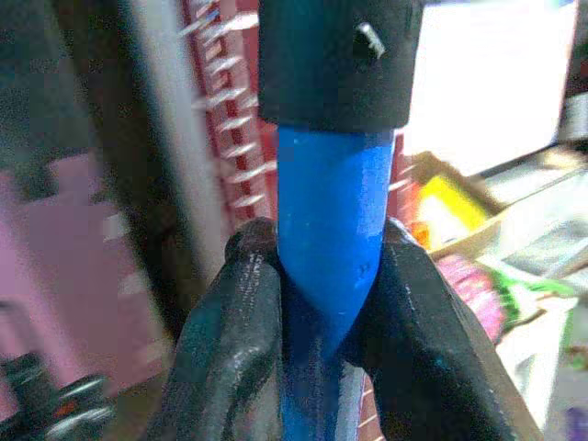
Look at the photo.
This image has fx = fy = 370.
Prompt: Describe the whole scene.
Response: A dark gripper holds a smooth blue object with a black top, seen close up. Behind it is a blurry, cluttered area with a pink panel on the left, something red with white ridges or loops, and a bright white panel at the upper right. Below the white panel are a light brown box with something yellow in it and some pink and green items.

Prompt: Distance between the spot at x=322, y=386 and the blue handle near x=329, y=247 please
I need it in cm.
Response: 3cm

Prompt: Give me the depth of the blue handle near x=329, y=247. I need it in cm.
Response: 6cm

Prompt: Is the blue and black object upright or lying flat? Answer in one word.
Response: Upright

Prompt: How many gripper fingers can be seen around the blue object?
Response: There are two gripper fingers.

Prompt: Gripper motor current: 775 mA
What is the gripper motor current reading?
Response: It reads 775 mA.

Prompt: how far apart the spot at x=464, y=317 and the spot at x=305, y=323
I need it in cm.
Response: 3cm

